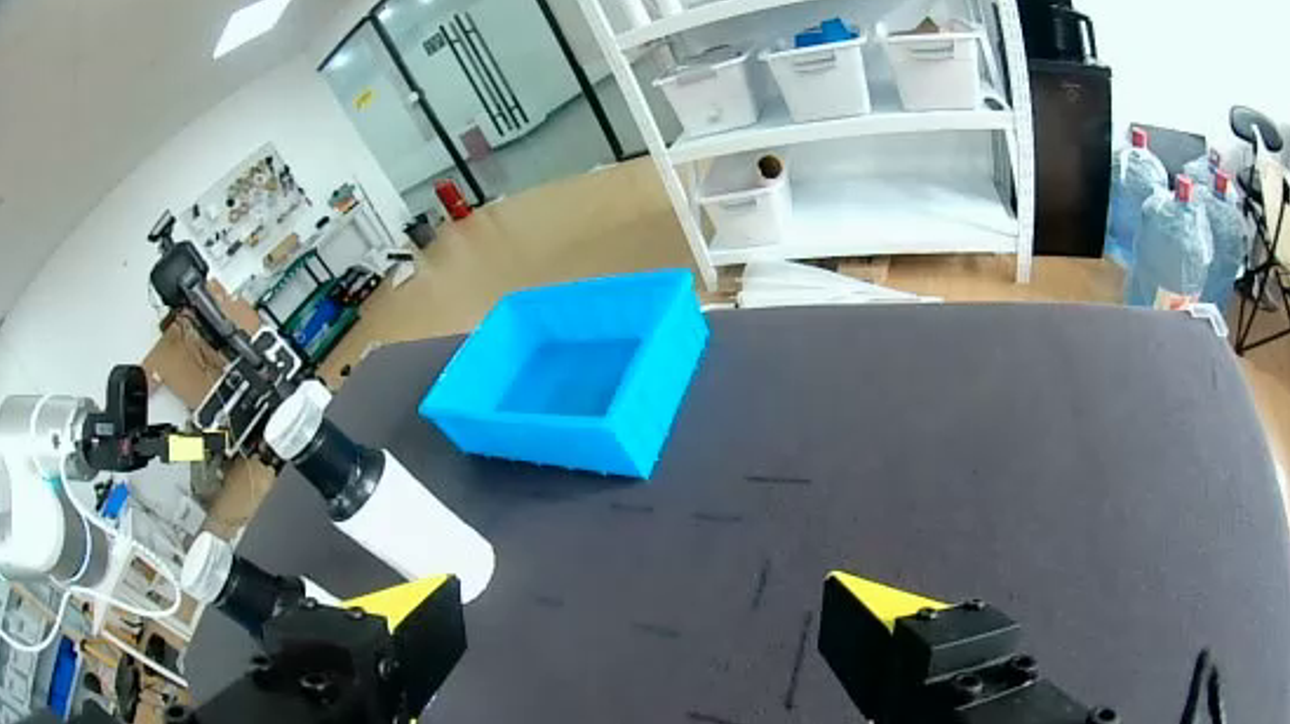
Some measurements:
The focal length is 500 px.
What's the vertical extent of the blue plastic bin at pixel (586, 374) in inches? 2.7 inches
